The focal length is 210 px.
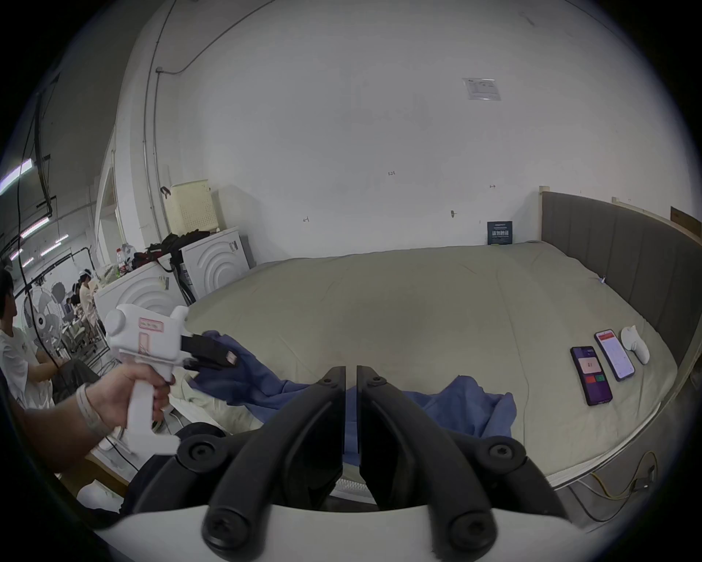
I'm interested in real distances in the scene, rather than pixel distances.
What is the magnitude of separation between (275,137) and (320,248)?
0.923 m

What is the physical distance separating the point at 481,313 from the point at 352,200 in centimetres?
104.7

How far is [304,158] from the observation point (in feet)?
4.057

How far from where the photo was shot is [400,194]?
3.845 feet

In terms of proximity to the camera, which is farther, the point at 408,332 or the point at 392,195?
the point at 392,195

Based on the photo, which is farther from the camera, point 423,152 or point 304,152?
point 304,152

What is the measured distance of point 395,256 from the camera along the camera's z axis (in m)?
1.107

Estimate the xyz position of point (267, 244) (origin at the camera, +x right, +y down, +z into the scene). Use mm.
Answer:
(-699, -306, 1626)

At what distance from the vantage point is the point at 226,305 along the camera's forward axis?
0.904 m

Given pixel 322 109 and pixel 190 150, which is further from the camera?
pixel 190 150

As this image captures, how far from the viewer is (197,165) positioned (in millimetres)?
1498

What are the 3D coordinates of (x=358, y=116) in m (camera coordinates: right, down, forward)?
(0.043, -1.023, 1.023)

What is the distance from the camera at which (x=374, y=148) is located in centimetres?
109.3

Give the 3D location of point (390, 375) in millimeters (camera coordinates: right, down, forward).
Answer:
(82, 197, 401)

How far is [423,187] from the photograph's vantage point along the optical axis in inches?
43.82

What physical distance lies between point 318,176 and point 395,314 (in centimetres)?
109.9

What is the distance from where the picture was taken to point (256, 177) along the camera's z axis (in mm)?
1396

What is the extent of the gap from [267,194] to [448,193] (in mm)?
1282

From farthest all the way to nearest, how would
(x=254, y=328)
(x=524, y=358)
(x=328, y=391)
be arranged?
1. (x=254, y=328)
2. (x=524, y=358)
3. (x=328, y=391)

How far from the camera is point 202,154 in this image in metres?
1.434

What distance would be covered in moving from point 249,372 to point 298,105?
5.176ft

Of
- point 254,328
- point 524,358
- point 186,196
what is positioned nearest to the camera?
point 524,358

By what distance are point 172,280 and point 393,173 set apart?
1.512 m
